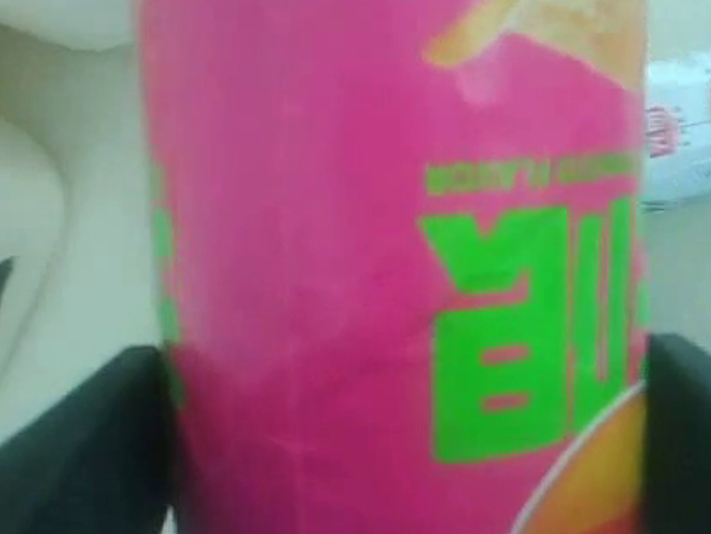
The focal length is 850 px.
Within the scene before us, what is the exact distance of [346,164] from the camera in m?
0.088

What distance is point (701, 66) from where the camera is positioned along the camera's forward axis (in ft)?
0.964

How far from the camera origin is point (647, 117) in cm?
29.0

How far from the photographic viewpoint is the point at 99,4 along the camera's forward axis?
35.6 cm

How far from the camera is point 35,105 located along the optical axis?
16.55 inches

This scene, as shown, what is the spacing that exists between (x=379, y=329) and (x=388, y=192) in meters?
0.014

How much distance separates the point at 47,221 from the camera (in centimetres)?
40.1

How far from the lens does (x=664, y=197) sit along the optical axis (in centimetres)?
28.8

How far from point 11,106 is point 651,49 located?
298mm

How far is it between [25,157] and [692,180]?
0.916 ft

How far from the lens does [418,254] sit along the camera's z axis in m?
0.089

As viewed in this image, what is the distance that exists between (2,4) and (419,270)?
0.292 meters

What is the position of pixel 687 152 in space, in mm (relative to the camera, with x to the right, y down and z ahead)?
(112, -39, 284)

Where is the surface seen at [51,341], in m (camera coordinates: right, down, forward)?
(-0.141, 0.035, 0.408)

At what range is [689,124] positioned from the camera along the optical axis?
28.5 cm

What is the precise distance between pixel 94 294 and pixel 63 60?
0.115 meters

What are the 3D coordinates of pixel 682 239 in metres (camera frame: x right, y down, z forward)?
(0.128, -0.011, 0.330)
